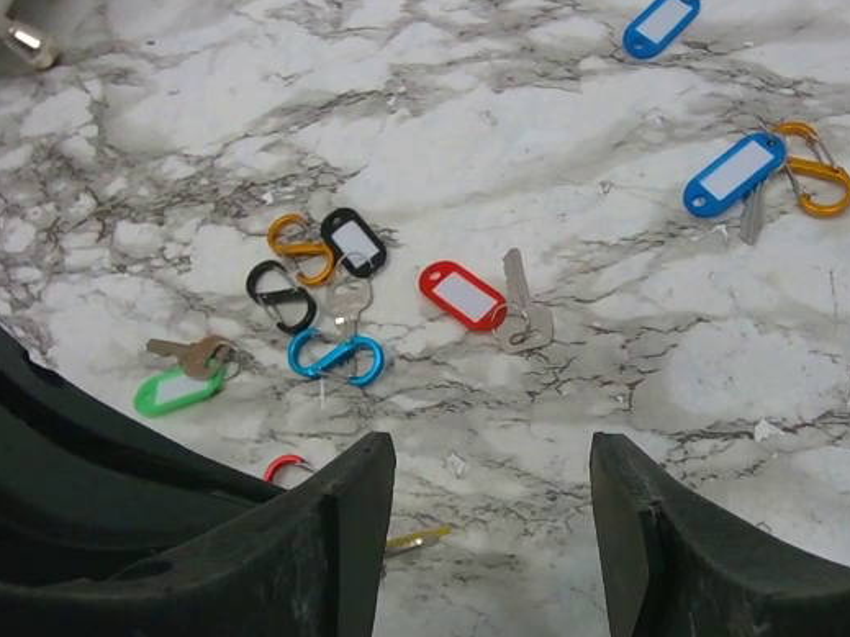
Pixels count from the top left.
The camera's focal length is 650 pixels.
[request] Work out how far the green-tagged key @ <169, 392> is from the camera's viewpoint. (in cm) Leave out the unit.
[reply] 31.4
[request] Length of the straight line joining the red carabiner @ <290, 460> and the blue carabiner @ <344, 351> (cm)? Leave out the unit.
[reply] 5.4
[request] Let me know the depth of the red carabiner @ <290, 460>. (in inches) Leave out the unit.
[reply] 11.1
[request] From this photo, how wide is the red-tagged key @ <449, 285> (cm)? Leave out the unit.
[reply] 2.1
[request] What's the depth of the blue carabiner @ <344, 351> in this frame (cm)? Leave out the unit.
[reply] 29.4
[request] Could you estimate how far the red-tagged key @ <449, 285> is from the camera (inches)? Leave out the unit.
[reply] 11.7
